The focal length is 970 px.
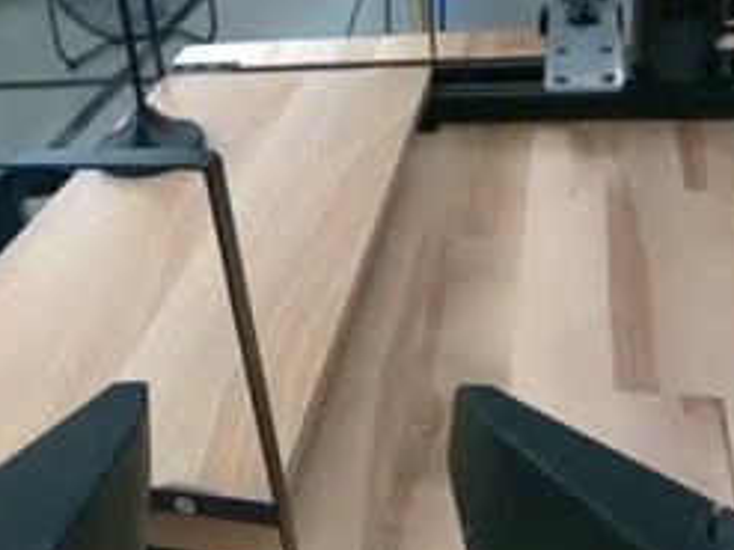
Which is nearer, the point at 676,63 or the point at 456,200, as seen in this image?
the point at 456,200

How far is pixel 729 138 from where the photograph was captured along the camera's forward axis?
2.088ft

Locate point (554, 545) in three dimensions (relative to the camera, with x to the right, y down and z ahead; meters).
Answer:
(0.015, 0.023, 0.084)

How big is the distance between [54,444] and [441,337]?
40.7cm

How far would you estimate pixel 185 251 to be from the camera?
0.490m

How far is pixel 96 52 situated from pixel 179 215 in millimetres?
3084

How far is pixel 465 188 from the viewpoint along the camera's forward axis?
0.610 metres

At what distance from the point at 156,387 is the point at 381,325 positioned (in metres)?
0.140

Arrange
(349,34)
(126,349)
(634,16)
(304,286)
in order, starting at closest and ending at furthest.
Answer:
(126,349) < (304,286) < (634,16) < (349,34)

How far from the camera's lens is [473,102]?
68.3 centimetres

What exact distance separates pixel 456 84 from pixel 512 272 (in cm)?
22.2

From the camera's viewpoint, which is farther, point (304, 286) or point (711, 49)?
point (711, 49)

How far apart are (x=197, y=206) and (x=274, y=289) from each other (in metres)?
0.102

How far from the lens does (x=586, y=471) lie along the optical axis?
0.282 feet

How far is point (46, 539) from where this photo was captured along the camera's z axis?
0.217ft

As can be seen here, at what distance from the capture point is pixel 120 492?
0.084 meters

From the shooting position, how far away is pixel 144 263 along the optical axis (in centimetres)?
48.1

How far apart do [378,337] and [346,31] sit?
288.0 cm

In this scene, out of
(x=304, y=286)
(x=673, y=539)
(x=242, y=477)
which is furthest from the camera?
(x=304, y=286)

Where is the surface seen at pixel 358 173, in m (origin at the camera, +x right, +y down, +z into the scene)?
(-0.007, -0.057, 0.548)

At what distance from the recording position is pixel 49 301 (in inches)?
18.01

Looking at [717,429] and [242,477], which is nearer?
[242,477]

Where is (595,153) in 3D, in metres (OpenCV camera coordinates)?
(0.140, -0.077, 0.632)
